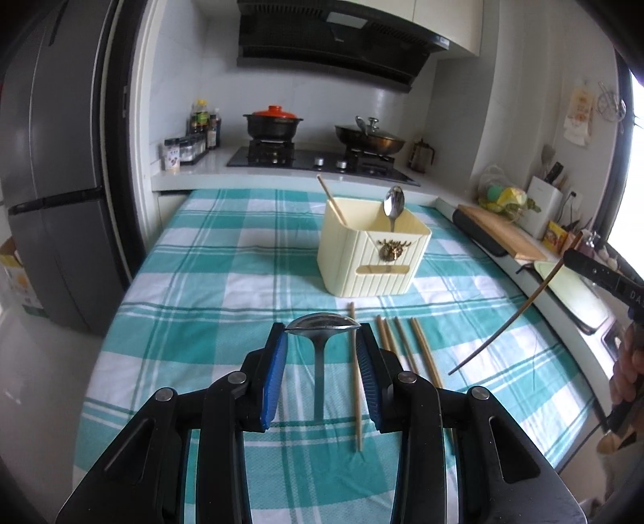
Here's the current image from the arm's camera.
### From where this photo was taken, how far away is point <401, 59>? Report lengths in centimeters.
approx. 84.6 centimeters

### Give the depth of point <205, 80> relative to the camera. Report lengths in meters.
approx. 0.889 meters

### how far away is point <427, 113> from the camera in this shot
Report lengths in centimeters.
approx. 116.3 centimeters

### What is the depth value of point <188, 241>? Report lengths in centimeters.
approx. 47.9 centimeters

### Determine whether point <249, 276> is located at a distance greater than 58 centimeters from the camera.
no

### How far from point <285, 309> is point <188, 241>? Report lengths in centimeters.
approx. 28.1 centimeters

